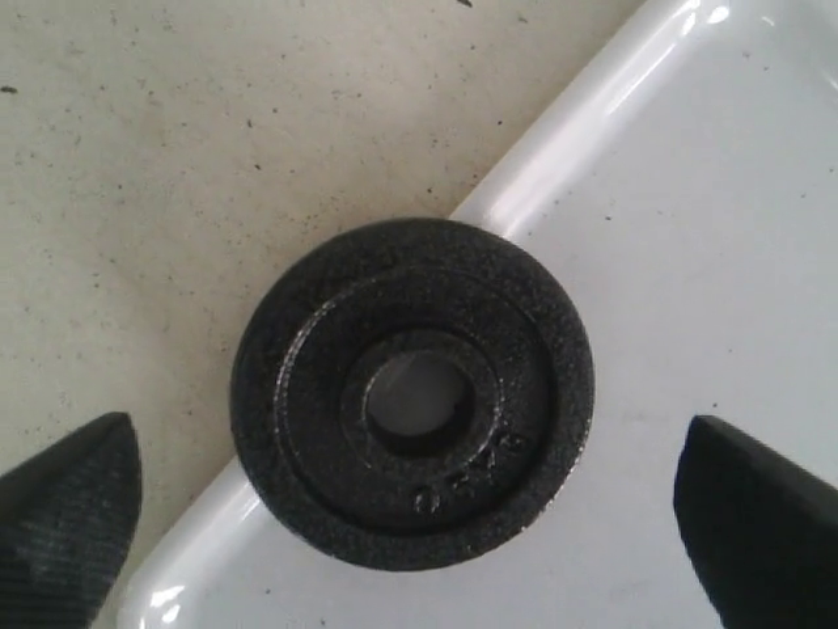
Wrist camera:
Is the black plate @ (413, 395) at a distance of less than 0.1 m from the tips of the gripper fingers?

yes

